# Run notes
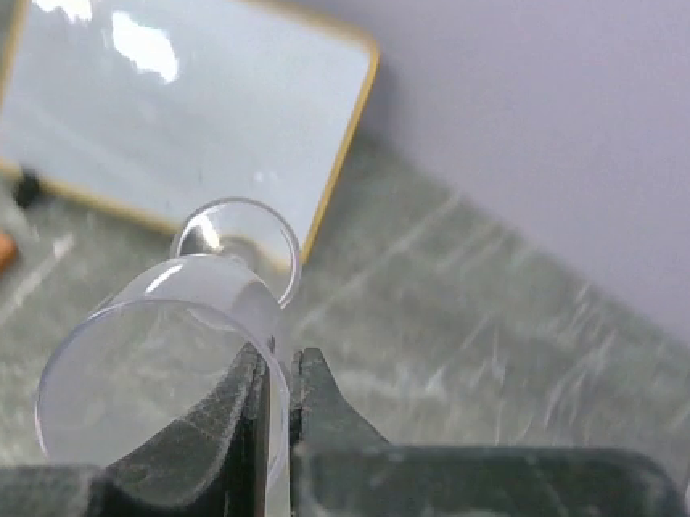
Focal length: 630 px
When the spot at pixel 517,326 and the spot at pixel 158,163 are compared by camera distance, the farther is the spot at pixel 517,326.
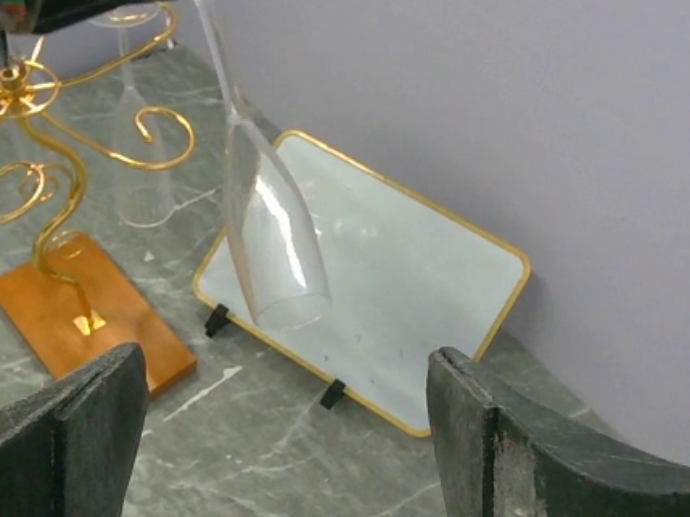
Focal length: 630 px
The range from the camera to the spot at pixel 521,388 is 70.3 cm.
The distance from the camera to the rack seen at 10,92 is 40.1 cm.
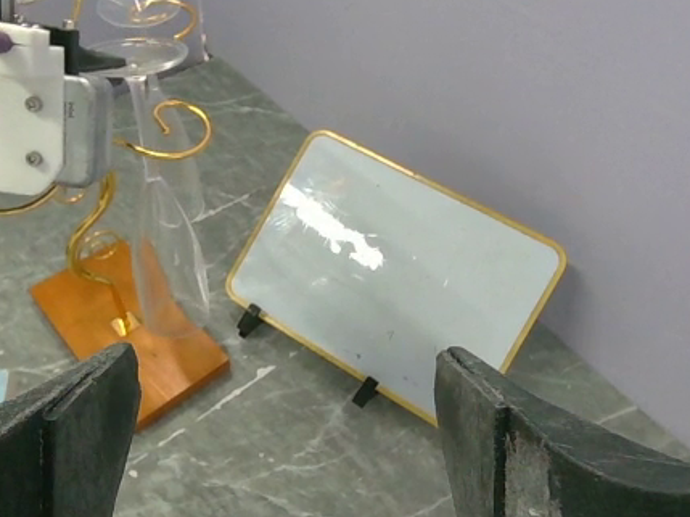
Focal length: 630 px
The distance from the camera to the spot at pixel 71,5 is 82.8 cm.
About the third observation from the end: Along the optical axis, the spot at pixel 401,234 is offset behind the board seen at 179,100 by 10.0 cm.
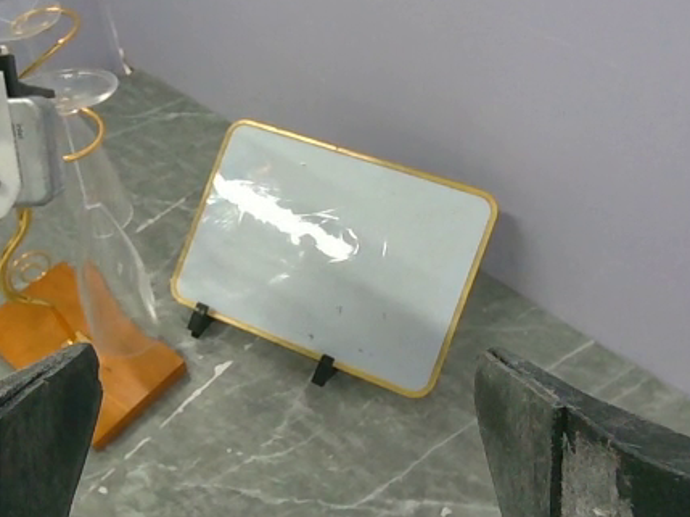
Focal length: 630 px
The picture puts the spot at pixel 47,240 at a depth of 76.1 cm.
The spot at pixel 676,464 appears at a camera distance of 8.0 cm.
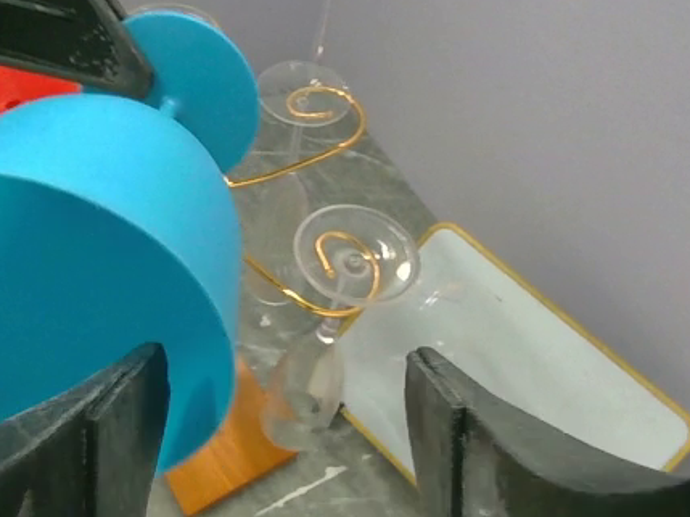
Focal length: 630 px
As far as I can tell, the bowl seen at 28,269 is 13.3 cm from the camera.
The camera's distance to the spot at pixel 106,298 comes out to 13.8 cm.
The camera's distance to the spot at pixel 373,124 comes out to 88.6 cm.
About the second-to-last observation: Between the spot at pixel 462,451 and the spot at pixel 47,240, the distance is 54.5 cm.
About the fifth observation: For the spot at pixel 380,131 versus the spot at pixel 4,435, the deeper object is the spot at pixel 380,131.
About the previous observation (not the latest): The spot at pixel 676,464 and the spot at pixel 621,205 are 53.0 cm apart.
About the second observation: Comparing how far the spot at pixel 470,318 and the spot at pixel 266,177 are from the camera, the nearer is the spot at pixel 266,177.
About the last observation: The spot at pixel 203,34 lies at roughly 25.1 cm from the camera.
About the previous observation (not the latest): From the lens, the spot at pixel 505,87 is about 57.4 cm away.
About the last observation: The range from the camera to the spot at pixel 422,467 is 13.7 cm.
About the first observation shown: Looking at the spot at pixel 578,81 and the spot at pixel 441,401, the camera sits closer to the spot at pixel 578,81.
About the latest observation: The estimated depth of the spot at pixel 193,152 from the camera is 16.4 cm.
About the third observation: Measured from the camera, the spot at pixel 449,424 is 13.9 cm away.
